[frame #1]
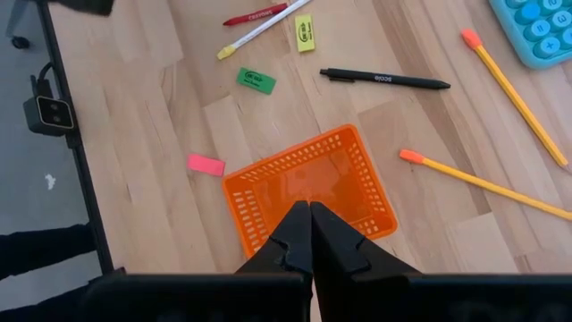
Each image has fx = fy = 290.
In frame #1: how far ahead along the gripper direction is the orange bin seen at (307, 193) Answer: 217 mm
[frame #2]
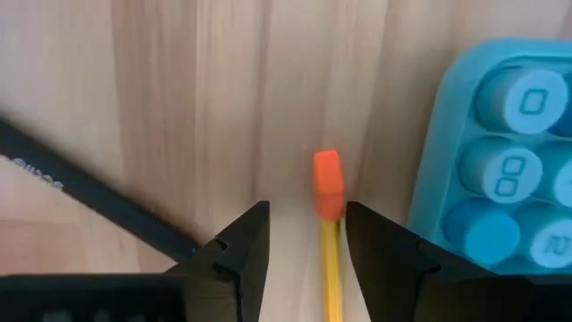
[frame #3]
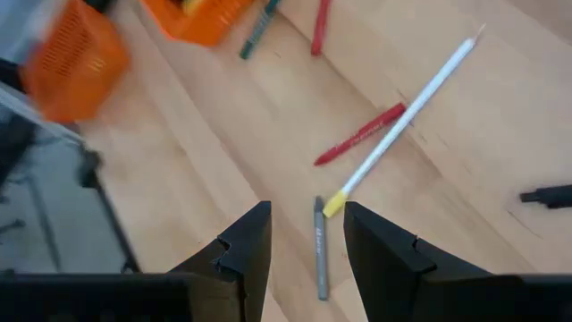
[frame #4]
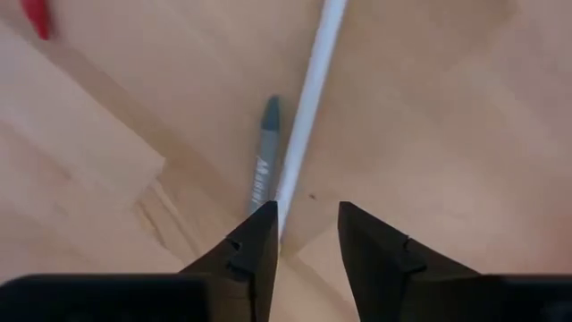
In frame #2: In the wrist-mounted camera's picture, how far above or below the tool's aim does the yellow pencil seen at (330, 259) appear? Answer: 21 mm down
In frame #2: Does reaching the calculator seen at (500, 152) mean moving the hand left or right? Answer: right
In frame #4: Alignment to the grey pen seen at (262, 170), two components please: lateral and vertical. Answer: 20 mm left, 6 mm up
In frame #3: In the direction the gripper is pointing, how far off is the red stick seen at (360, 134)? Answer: 140 mm
